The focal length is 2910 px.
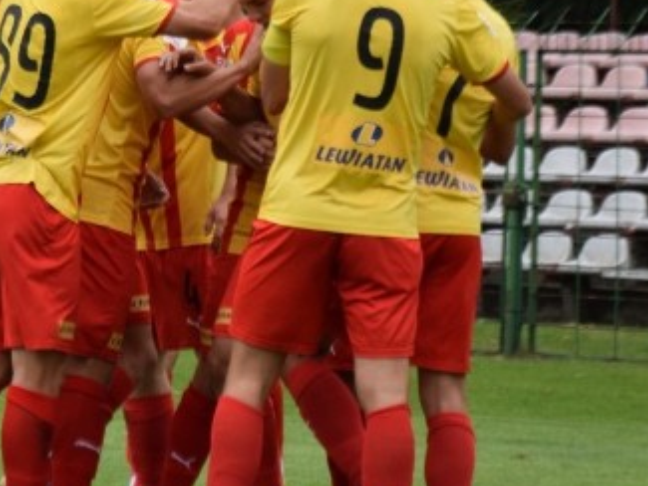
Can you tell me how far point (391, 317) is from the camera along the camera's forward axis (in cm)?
826

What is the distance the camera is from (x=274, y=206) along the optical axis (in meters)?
8.28

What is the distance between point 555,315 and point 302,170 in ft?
44.6

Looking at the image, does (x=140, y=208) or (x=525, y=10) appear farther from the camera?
(x=525, y=10)

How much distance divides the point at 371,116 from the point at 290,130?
0.24 m

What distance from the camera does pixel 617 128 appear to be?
76.6 feet

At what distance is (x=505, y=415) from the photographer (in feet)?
48.6

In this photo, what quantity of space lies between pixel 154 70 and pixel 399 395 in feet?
3.99

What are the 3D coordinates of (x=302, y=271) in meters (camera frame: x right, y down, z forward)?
(-0.06, 0.08, 8.26)

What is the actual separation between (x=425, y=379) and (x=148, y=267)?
1149 millimetres

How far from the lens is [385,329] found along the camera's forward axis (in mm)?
8256

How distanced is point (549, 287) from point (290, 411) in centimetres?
701

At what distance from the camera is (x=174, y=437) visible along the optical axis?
9247 mm

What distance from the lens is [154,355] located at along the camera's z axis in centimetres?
941

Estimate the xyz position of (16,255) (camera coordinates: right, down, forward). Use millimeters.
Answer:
(-897, 39, 8494)

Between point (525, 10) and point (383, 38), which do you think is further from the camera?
point (525, 10)

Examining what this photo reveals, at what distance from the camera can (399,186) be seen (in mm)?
8286

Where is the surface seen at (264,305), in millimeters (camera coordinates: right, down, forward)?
(-169, 178, 8268)

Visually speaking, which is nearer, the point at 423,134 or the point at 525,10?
the point at 423,134

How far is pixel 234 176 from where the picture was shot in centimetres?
911

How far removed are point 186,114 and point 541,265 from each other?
12.9 metres
